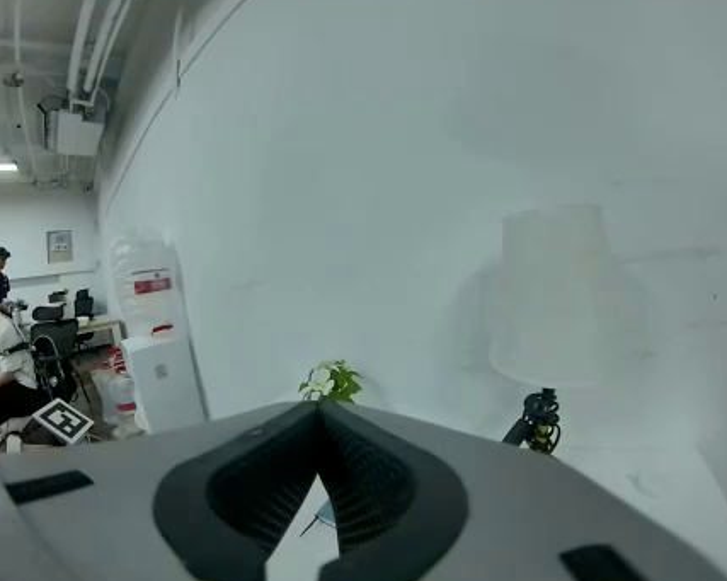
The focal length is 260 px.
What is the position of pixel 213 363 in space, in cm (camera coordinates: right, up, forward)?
(-60.3, -31.2, 92.9)

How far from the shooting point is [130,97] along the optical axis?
136.2 centimetres

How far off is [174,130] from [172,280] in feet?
2.46

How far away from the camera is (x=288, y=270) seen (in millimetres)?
619

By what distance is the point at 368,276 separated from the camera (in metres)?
0.51

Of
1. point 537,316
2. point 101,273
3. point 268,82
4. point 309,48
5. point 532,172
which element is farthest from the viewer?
point 101,273

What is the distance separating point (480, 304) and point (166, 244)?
128.7 cm

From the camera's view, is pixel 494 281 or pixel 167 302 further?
pixel 167 302

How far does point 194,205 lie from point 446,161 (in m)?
0.92

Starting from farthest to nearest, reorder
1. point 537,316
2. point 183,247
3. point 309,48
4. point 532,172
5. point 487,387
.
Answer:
point 183,247 > point 309,48 > point 487,387 > point 532,172 > point 537,316

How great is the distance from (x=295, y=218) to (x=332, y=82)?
1.083 ft

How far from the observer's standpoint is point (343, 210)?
1.685ft

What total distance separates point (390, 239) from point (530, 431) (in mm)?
376

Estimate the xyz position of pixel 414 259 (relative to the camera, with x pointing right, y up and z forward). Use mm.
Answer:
(91, 54, 456)

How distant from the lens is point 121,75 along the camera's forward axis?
4.778 ft

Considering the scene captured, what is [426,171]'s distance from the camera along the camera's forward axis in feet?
1.37

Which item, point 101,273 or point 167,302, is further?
point 101,273

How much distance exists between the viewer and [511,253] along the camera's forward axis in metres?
0.28

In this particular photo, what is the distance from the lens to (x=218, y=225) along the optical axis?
30.11 inches

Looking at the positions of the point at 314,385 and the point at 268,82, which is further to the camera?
the point at 268,82

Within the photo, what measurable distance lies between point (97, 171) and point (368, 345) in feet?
16.40

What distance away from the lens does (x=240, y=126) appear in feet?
2.11

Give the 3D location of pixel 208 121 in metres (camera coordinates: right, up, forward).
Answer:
(-0.564, 0.634, 0.736)
